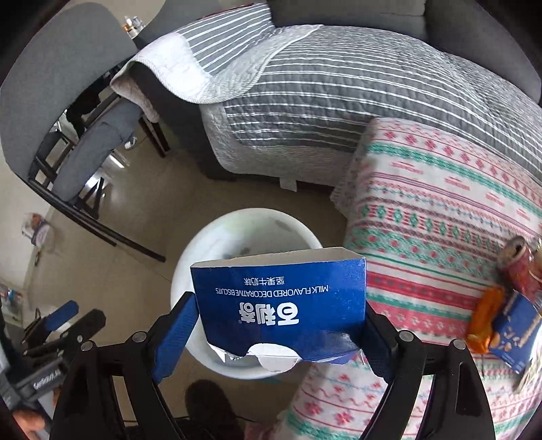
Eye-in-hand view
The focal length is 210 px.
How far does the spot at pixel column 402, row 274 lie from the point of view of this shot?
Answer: Its depth is about 6.1 inches.
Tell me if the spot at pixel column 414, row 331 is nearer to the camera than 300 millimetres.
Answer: yes
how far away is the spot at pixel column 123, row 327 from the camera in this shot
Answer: I'd say 22.5 inches.
